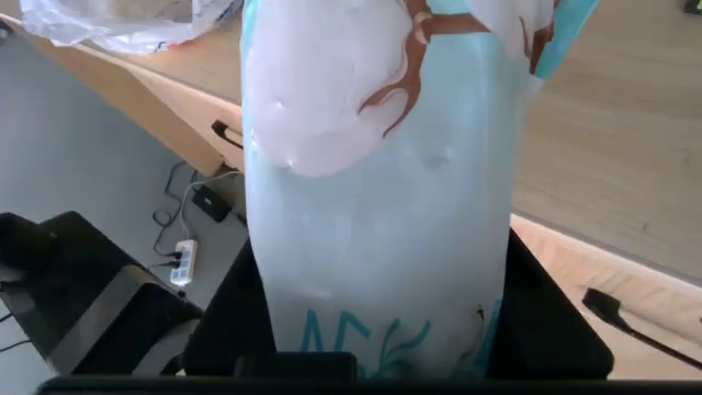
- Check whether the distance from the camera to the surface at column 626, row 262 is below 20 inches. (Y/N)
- Y.
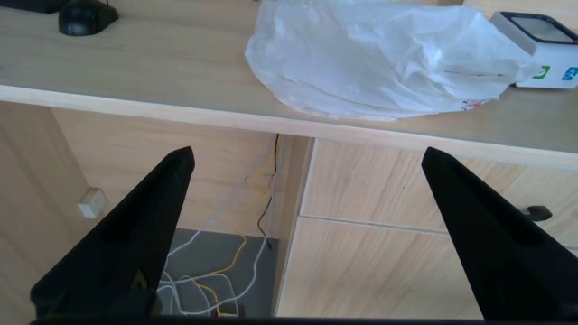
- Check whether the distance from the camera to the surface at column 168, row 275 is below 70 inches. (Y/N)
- Y.
